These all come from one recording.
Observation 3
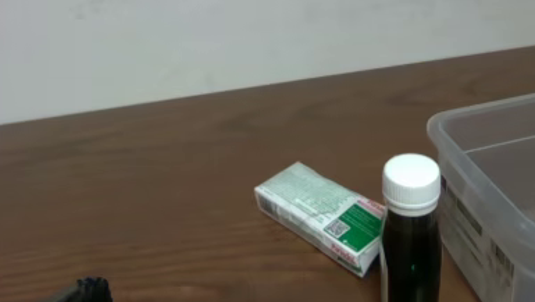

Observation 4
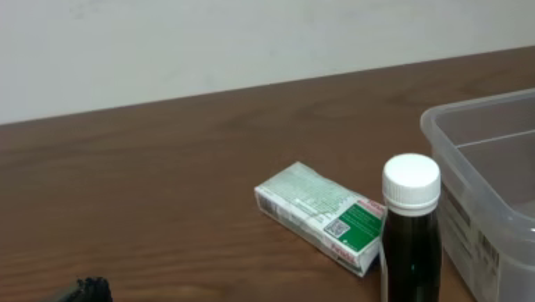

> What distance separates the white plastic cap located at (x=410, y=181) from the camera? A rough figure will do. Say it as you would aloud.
twenty-two centimetres
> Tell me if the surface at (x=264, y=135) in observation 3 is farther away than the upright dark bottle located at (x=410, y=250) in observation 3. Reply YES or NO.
YES
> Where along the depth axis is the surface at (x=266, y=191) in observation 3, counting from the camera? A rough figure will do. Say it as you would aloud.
thirty-seven centimetres
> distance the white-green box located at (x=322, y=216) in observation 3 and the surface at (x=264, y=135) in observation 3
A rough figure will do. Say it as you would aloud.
nineteen centimetres
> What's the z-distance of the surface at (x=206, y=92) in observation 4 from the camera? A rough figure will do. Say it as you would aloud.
sixty-three centimetres
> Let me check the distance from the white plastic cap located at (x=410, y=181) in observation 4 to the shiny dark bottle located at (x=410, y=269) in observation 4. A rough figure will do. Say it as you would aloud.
five centimetres
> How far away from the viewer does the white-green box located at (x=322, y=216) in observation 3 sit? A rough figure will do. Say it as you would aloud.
thirty-three centimetres
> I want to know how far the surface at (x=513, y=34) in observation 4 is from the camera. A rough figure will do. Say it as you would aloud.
sixty centimetres
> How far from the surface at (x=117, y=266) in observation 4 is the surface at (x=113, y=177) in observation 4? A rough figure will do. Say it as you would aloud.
fourteen centimetres
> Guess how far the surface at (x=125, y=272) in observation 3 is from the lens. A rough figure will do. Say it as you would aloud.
thirty-six centimetres
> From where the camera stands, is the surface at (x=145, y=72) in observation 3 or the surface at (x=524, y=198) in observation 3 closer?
the surface at (x=524, y=198) in observation 3
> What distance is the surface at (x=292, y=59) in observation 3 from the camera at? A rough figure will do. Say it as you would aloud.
sixty-one centimetres
